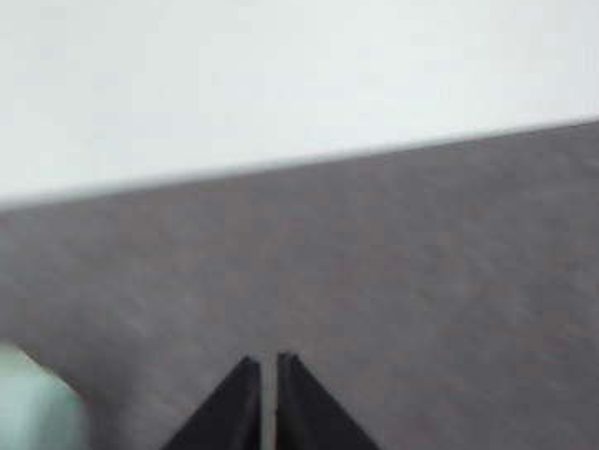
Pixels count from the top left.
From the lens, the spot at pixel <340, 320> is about 45.9 centimeters away.
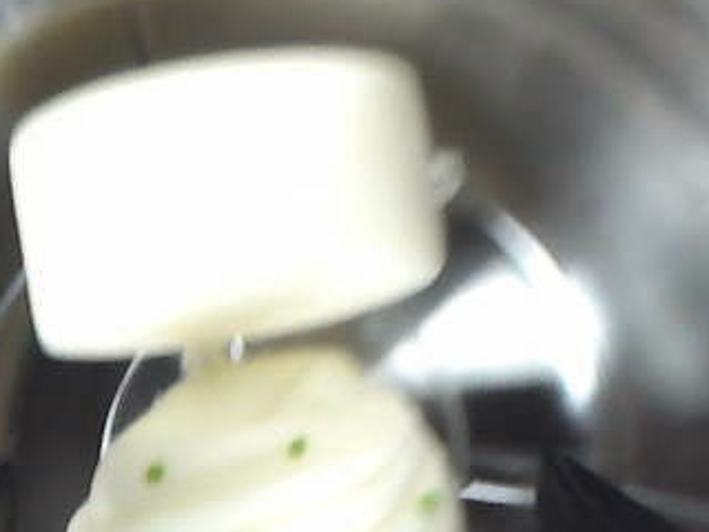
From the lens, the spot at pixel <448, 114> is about 14.2 centimeters away.
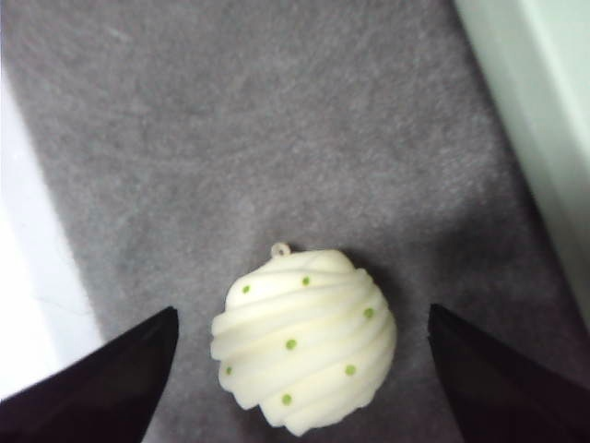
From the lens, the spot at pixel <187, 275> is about 14.4 centimeters away.
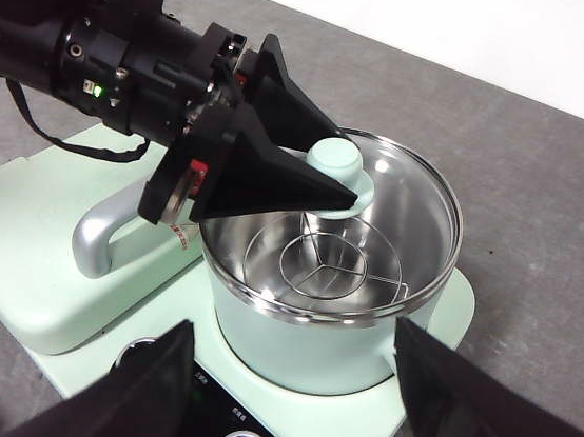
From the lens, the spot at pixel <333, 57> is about 71.5 centimeters away.
